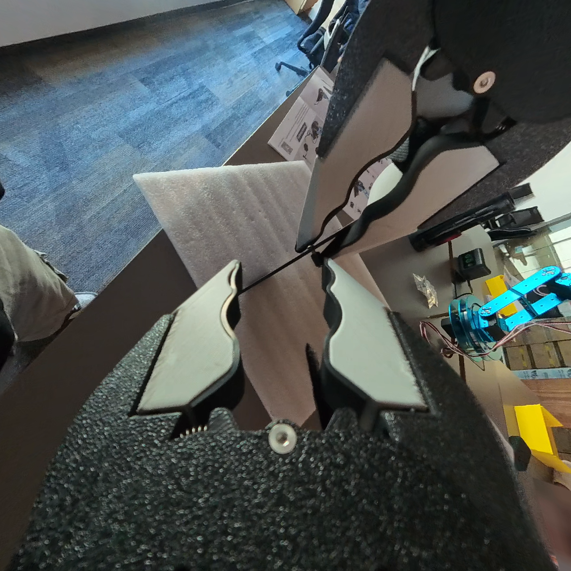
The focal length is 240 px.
<question>camera to pixel (280, 84) longer than camera to pixel (330, 56)?
(A) Yes
(B) No</question>
<answer>A</answer>
<question>Need to know the nearer one: pixel (19, 462) or pixel (442, 378).
(A) pixel (19, 462)
(B) pixel (442, 378)</question>
<answer>B</answer>
<question>the depth at pixel (304, 38)?
(A) 0.31 m
(B) 2.40 m
(C) 0.61 m
(D) 1.21 m</question>
<answer>B</answer>
